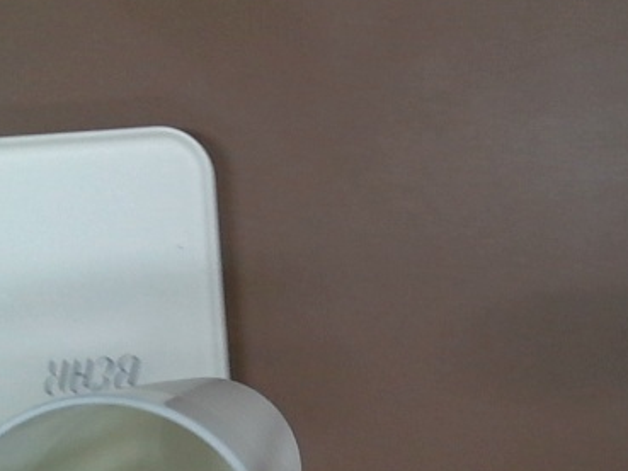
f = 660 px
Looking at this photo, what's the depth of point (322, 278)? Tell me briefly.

The camera is separated from point (322, 278) by 43.0 cm.

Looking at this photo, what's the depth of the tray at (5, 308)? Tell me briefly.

The camera is separated from the tray at (5, 308) by 43.9 cm.

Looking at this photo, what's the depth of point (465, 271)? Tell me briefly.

The camera is separated from point (465, 271) by 42.5 cm.

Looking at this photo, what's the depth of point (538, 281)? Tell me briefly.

The camera is separated from point (538, 281) by 42.3 cm.

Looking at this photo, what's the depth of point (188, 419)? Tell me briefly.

The camera is separated from point (188, 419) by 13.8 cm.

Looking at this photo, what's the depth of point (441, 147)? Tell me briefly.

The camera is separated from point (441, 147) by 42.4 cm.

